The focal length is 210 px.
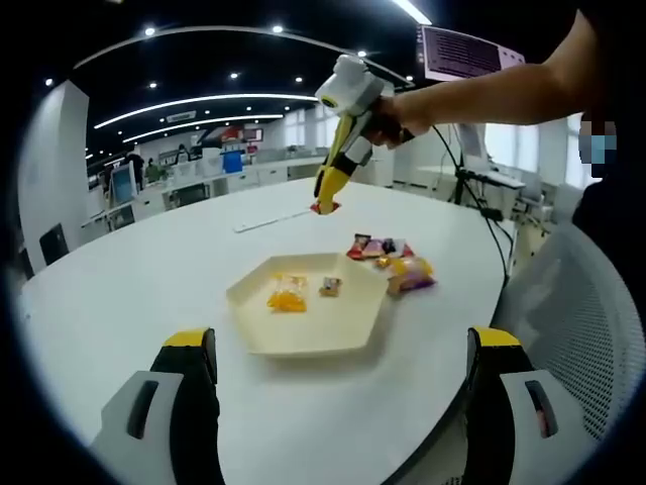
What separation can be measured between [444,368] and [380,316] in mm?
113

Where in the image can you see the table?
[121,273]

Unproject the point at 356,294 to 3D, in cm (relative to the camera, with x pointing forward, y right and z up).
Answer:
(30.6, 2.9, -7.9)

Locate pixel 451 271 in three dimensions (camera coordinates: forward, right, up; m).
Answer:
(0.358, 0.215, -0.058)

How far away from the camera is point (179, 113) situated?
156.66 inches

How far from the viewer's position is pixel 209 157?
202.7 cm

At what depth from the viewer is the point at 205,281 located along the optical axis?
33.3 cm

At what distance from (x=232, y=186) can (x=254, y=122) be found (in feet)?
15.541

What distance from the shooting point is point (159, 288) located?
298 millimetres

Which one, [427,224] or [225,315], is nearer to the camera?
[225,315]

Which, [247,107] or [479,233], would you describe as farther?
[247,107]

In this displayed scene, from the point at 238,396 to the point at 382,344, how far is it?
0.560 ft

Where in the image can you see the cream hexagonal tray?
(348, 328)

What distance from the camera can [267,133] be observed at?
224.85 inches

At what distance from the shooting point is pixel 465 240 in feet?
1.552

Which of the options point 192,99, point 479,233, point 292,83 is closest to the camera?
point 479,233

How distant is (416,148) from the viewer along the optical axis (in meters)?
4.414

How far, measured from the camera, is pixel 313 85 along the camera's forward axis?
4514 mm

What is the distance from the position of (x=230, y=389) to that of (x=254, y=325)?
94mm
